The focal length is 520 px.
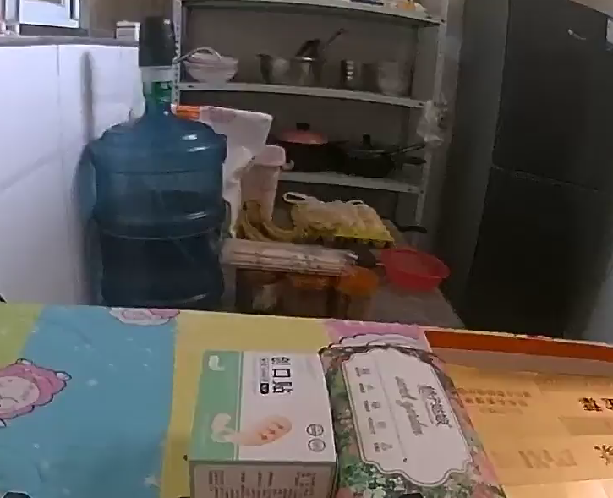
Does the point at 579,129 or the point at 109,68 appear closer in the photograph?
the point at 109,68

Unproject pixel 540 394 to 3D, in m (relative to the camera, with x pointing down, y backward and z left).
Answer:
(0.109, -0.392, -0.199)

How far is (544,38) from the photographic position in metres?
1.702

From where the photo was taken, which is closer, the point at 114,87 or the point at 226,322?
the point at 226,322

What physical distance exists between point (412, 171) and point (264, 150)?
771 mm

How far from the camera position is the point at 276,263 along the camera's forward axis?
1.054m

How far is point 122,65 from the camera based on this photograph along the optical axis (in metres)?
1.170

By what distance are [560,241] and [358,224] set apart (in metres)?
0.998

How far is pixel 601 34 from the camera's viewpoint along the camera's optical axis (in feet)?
5.464

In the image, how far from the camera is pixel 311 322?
468 millimetres

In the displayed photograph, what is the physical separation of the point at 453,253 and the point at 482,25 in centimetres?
97.8

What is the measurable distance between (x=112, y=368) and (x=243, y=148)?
1.070m

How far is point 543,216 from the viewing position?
1.952 meters

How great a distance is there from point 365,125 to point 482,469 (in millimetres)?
2160

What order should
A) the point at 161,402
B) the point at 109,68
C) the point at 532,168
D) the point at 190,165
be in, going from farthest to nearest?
the point at 532,168 > the point at 109,68 > the point at 190,165 > the point at 161,402

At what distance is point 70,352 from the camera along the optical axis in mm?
377

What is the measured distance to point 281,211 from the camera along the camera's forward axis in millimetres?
1523

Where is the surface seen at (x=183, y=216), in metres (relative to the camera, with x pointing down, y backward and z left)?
(-0.065, -0.982, 0.231)

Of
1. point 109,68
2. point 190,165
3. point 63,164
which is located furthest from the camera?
point 109,68

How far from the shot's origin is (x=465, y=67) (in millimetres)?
2119

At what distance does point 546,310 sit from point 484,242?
0.470 metres

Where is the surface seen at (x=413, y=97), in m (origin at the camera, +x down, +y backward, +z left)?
(-0.678, -2.218, -0.484)

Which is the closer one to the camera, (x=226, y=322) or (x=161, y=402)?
(x=161, y=402)
